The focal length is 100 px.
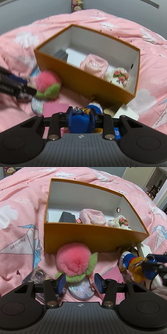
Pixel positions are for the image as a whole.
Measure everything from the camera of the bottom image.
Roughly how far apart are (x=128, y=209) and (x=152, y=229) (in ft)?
0.488

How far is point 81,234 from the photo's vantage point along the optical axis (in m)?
0.195

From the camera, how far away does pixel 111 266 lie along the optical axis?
27.8cm

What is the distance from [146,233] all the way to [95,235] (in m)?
0.188

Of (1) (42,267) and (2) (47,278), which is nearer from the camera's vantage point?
(2) (47,278)

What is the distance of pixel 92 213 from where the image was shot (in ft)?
1.074

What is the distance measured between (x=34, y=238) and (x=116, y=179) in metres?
1.246

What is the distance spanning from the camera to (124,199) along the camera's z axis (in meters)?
0.339

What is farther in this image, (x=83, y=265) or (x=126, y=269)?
(x=126, y=269)

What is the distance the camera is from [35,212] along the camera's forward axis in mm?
243

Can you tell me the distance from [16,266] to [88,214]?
269mm

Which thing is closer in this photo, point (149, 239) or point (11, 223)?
point (11, 223)

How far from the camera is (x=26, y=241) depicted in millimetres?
198

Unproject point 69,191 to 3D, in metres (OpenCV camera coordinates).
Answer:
(-0.048, -0.214, 0.296)

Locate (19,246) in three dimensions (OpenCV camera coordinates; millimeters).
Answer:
(-145, -9, 183)

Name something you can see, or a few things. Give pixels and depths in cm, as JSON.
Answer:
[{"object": "pink card", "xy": [112, 275], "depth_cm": 21.7}, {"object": "black case", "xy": [67, 217], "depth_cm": 22.1}, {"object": "pink peach plush", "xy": [73, 260], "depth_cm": 19.2}, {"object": "duck plush", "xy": [135, 268], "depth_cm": 19.0}, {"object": "orange box", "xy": [93, 238], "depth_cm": 21.7}, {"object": "picture card", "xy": [39, 275], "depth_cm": 18.9}]

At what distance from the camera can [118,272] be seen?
0.226 metres

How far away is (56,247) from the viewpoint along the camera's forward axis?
221 mm
